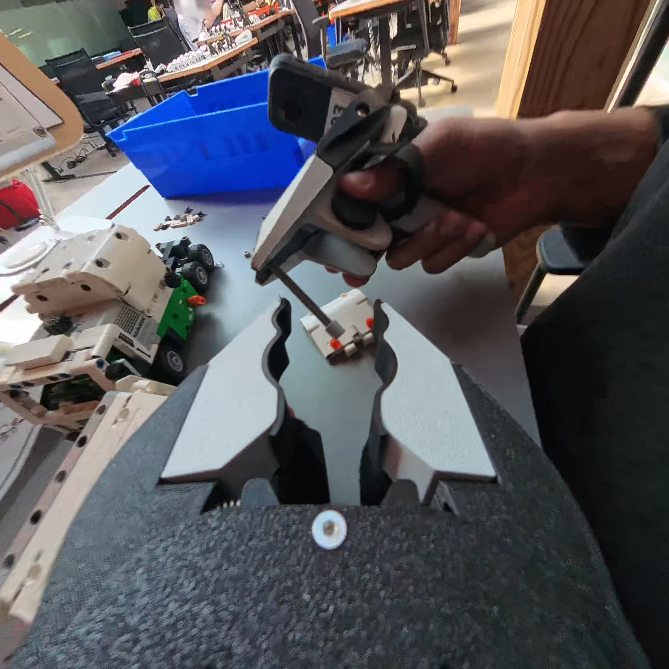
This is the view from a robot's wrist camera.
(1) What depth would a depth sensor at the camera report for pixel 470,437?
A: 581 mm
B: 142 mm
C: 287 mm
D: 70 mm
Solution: D
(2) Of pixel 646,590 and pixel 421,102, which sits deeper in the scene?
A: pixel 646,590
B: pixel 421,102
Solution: B
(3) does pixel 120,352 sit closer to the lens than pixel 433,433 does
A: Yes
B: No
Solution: B
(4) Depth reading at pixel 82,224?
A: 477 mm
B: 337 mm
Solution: A
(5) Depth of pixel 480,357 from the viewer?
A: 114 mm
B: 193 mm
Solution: B
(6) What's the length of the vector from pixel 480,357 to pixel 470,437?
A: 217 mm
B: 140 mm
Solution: B
